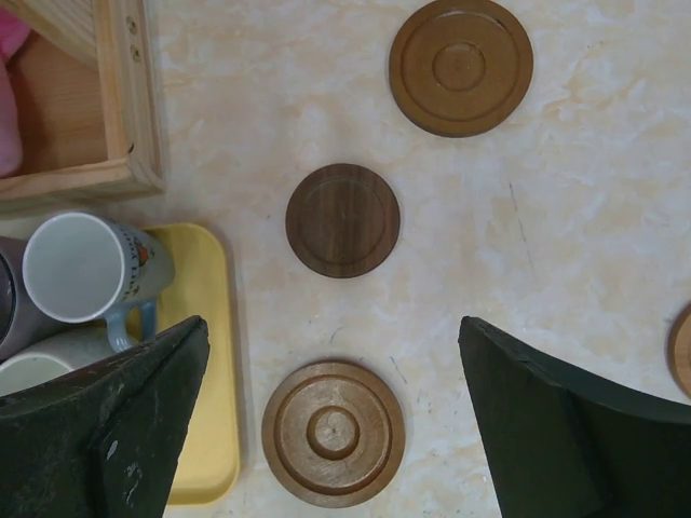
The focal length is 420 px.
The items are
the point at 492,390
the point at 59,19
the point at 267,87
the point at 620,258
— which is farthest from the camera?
the point at 267,87

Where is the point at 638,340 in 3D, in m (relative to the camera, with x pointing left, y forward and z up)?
(-0.219, 0.312, -0.058)

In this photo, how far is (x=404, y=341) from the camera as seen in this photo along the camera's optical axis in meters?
0.329

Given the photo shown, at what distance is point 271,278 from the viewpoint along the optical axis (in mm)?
341

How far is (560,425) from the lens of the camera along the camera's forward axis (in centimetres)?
8.2

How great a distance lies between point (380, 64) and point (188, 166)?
179 millimetres

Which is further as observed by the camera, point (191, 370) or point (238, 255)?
point (238, 255)

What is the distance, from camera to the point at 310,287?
33.7 cm

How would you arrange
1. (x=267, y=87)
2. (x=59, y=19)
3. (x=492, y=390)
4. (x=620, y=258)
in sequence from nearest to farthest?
(x=492, y=390), (x=59, y=19), (x=620, y=258), (x=267, y=87)

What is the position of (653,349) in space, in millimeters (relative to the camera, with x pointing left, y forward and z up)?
(-229, 311, -64)

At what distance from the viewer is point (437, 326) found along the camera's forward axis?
1.072ft

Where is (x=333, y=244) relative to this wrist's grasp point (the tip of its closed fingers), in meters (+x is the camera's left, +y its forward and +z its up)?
(0.006, 0.182, 0.034)

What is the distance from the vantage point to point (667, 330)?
31.0 cm

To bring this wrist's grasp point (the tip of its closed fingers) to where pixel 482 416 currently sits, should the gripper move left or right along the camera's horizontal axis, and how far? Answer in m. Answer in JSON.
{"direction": "right", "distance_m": 0.045}

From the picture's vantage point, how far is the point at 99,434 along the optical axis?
0.264 feet

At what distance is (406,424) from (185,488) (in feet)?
0.609

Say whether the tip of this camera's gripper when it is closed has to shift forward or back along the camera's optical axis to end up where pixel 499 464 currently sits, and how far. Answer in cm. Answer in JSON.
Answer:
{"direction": "back", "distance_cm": 3.6}

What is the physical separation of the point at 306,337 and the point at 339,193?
0.382ft

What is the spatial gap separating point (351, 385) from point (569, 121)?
0.264 meters

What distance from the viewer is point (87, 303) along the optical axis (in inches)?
10.59

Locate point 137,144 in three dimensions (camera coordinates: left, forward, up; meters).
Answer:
(0.157, 0.318, 0.090)

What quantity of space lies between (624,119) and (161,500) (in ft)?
1.237

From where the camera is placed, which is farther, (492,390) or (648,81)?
(648,81)

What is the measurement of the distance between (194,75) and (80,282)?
0.635ft

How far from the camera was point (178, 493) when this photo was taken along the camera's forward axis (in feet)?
1.104

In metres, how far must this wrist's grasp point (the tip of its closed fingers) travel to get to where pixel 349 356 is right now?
0.191

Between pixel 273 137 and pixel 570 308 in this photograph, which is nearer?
pixel 570 308
